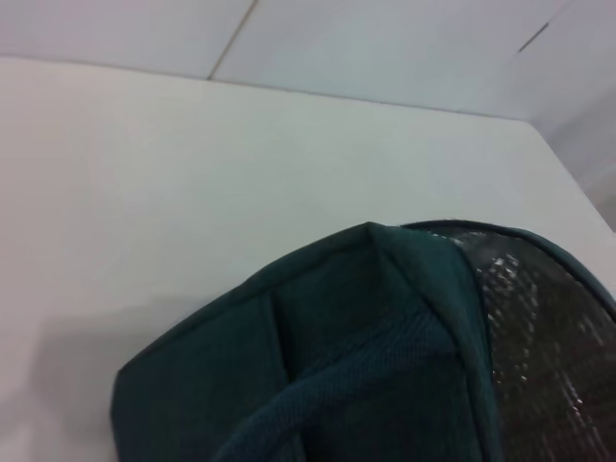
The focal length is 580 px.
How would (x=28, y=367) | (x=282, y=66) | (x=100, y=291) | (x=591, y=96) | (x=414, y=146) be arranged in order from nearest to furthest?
(x=28, y=367), (x=100, y=291), (x=282, y=66), (x=414, y=146), (x=591, y=96)

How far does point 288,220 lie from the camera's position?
0.46 m

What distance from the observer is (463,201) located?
64.2 cm

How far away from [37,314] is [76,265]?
0.04 metres

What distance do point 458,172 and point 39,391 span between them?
516 millimetres

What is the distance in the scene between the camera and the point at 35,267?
12.49 inches

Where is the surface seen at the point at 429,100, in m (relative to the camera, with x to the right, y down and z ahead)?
(0.152, -0.159, 0.701)

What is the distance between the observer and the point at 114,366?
0.31 m

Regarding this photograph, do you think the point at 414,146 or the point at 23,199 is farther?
the point at 414,146

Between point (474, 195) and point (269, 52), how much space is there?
0.976 ft

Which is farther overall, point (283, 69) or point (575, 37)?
point (575, 37)

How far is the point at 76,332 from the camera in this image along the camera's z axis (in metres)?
0.31

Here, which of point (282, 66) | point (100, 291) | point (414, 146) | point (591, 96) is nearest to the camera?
point (100, 291)

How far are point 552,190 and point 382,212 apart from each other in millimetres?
380

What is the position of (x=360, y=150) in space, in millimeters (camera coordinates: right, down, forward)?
(58, -82, 579)

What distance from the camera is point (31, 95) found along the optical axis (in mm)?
383

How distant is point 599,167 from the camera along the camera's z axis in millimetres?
1299

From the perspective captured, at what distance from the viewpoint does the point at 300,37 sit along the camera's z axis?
500 millimetres

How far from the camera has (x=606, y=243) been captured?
2.647 ft

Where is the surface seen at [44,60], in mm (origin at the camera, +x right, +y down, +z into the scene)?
(-177, -119, 407)

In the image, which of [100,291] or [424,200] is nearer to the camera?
[100,291]

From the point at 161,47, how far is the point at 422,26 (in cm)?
25.6

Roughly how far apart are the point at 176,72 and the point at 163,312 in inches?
8.59
